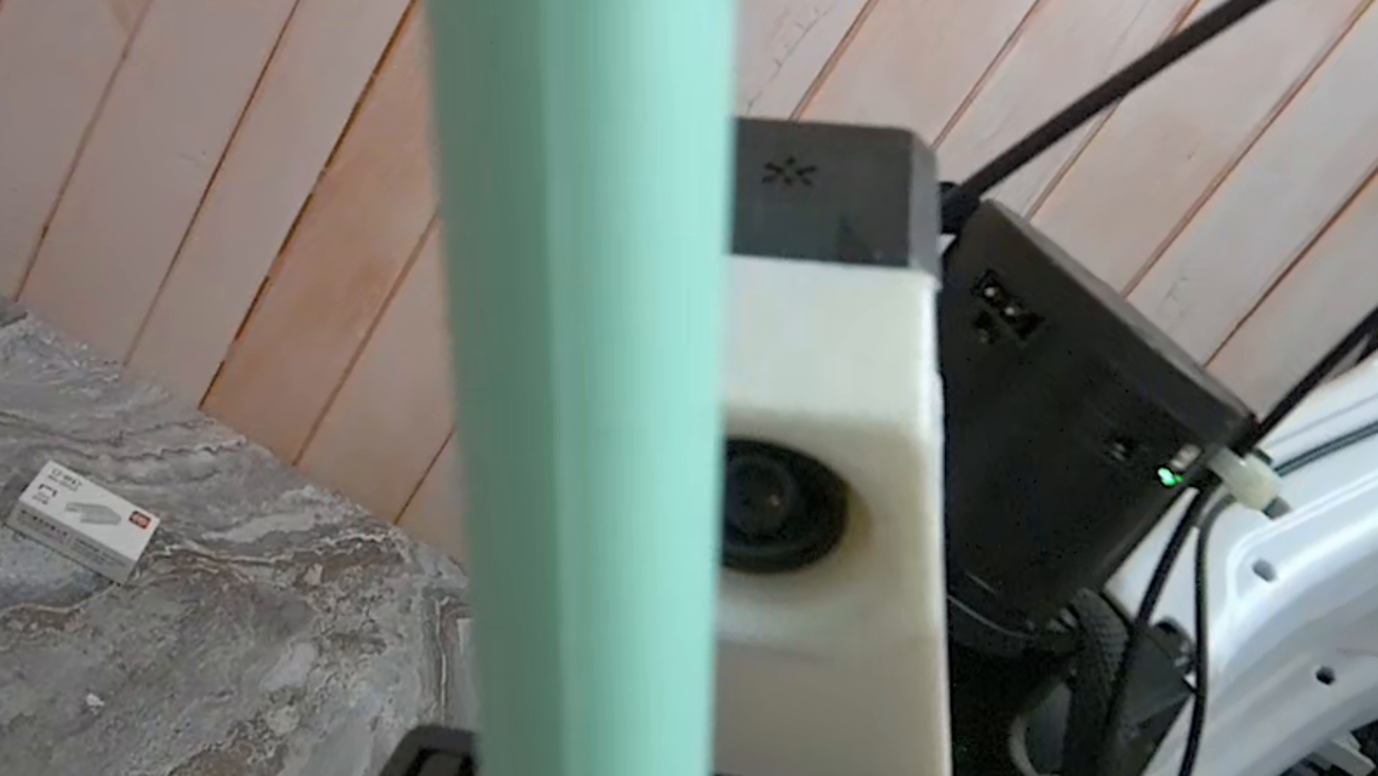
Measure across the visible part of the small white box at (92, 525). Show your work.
Actual size ≈ 5.5 cm
Edges: (23, 489), (143, 552)
Apparent size = √((143 − 23)² + (552 − 489)²) = 136 px
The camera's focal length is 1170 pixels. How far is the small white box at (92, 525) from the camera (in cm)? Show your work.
Depth = focal length × actual size / apparent size = 1170 × 5.5 / 136 = 47.3 cm
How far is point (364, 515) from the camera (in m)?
0.646
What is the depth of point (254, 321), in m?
0.684
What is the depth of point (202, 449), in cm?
60.9
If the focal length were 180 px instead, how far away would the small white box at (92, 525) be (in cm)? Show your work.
Depth = focal length × actual size / apparent size = 180 × 5.5 / 136 = 7.3 cm
